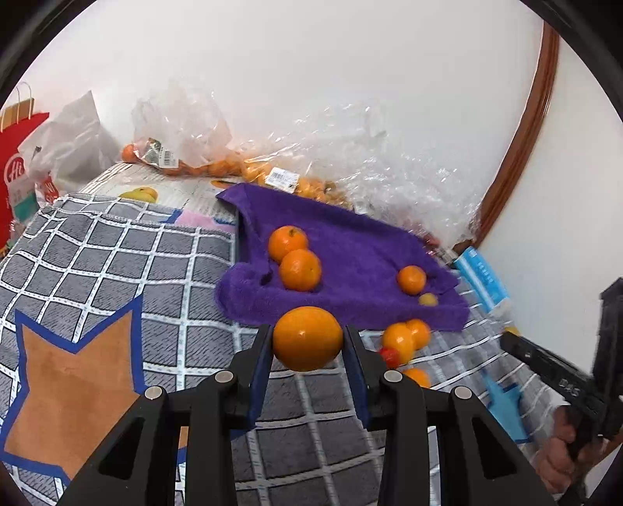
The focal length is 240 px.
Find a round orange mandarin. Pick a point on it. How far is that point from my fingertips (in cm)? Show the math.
Where the fingertips would meet: pixel (307, 333), depth ≈ 13.1 cm
Round orange mandarin: pixel (308, 338), depth ≈ 10.3 cm
Ahead = object depth - fingertip depth = 10.3 - 13.1 = -2.8 cm
Right of the fingertips ≈ 0.0 cm
Down from the fingertips ≈ -0.5 cm
Total distance = √(ahead² + right² + down²) = √((-2.8)² + 0.0² + (-0.5)²) = 2.8 cm
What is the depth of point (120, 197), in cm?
22.8
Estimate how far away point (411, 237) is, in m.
0.423
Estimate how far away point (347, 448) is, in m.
0.127
